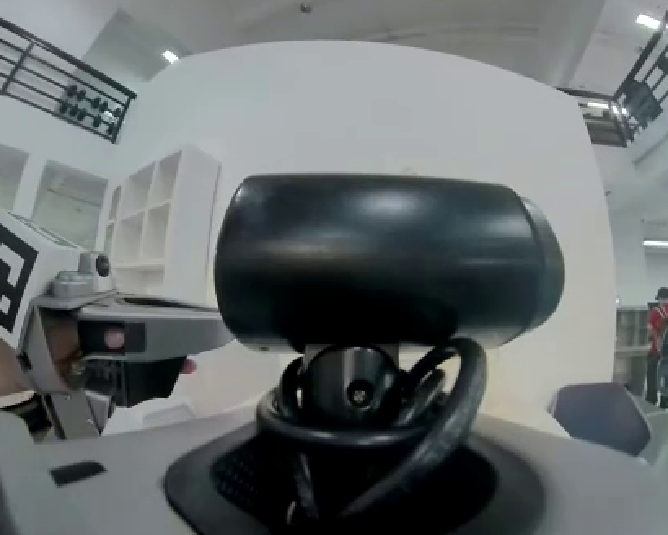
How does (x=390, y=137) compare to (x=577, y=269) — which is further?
(x=390, y=137)

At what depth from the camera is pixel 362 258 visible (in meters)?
0.08

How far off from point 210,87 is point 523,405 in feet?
8.56

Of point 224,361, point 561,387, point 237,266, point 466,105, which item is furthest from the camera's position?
point 224,361

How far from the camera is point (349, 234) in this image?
81 mm

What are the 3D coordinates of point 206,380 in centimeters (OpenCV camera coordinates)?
(-66.8, 57.5, 112.5)

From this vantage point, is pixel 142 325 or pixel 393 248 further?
pixel 142 325

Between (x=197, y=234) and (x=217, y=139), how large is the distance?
0.66m

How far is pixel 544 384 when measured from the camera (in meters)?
0.61

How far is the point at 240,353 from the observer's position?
3.597ft

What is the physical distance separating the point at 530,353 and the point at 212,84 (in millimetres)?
2529

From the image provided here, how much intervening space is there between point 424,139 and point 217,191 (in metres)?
1.13

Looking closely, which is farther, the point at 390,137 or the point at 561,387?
the point at 390,137

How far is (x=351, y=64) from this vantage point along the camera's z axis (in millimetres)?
1104

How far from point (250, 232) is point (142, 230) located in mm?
1570

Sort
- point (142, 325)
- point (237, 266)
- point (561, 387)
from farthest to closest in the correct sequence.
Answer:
point (561, 387)
point (142, 325)
point (237, 266)

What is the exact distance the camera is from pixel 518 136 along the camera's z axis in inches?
29.35

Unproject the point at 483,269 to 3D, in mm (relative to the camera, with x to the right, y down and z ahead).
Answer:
(53, 0, 79)

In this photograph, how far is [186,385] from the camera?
3.785 ft

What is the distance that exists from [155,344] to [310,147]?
3.734ft

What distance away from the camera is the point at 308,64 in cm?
122.5

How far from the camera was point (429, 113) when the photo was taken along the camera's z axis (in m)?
0.89

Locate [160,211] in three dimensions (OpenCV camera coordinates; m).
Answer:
(-0.953, -0.316, 1.201)
